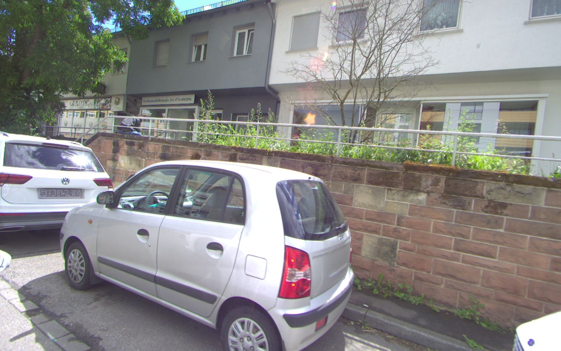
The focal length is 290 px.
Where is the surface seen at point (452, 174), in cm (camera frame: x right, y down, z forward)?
(205, -11, 346)

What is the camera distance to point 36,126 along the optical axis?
38.3ft

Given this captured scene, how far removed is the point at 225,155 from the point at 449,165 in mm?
3547

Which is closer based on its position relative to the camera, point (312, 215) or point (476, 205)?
point (312, 215)

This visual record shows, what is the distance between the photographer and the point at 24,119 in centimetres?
1005

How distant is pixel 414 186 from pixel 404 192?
0.14 metres

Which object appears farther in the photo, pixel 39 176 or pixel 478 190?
pixel 39 176

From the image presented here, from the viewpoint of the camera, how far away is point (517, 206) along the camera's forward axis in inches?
125

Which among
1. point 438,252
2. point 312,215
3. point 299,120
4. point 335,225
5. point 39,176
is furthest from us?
point 299,120

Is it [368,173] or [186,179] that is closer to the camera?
[186,179]

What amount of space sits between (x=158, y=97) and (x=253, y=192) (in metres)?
14.1

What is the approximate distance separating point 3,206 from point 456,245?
583 centimetres

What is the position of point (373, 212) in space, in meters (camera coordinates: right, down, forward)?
(1.24, 0.38, 3.91)

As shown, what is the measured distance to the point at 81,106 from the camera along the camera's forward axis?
17.6 m

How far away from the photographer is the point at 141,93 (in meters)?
14.4

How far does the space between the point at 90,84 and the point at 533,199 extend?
1424cm

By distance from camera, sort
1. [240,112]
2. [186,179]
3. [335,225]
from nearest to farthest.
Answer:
[186,179]
[335,225]
[240,112]

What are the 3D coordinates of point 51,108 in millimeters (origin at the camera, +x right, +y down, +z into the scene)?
(-10201, -3158, 12754)

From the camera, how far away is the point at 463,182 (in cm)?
340

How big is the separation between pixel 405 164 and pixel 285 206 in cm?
230

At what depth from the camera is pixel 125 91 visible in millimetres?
15172

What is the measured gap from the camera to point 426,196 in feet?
11.8

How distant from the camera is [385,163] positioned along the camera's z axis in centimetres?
383
